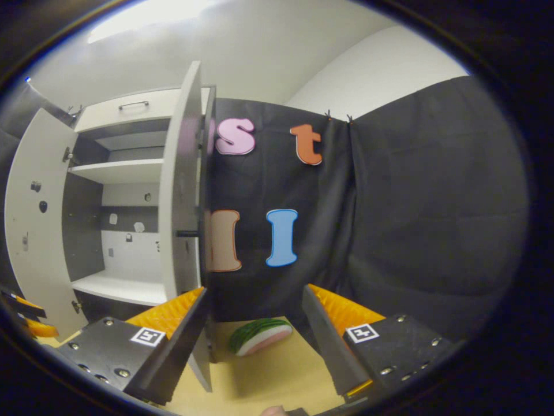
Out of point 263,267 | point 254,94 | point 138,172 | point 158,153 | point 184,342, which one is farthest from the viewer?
point 254,94

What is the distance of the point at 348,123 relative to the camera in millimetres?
1138

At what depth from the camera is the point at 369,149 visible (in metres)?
0.981

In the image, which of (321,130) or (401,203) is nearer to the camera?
(401,203)

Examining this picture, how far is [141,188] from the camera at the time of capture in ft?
2.080

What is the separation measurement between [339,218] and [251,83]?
1.921m

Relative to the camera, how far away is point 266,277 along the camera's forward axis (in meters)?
0.853

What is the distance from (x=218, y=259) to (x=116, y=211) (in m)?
0.535

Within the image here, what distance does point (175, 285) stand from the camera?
183 mm

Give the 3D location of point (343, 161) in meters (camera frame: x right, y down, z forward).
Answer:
(0.413, -0.322, 1.060)

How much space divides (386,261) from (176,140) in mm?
1017

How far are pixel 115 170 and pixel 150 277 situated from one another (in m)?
0.519

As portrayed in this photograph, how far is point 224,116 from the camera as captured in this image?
0.834m

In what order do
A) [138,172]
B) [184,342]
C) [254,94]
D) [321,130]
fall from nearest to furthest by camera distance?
[184,342] < [138,172] < [321,130] < [254,94]

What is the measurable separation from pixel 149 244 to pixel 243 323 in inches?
26.28

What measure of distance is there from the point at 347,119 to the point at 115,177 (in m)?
1.471

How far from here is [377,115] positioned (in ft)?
2.942

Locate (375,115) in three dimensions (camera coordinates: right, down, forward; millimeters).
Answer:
(638, -648, 909)

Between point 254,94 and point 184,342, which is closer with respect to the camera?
point 184,342

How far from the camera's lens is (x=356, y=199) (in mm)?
1060

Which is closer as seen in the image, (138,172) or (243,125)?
(138,172)

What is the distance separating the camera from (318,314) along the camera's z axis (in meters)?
0.103

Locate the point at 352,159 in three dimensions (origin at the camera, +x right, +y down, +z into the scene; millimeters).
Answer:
(499, -351, 1095)
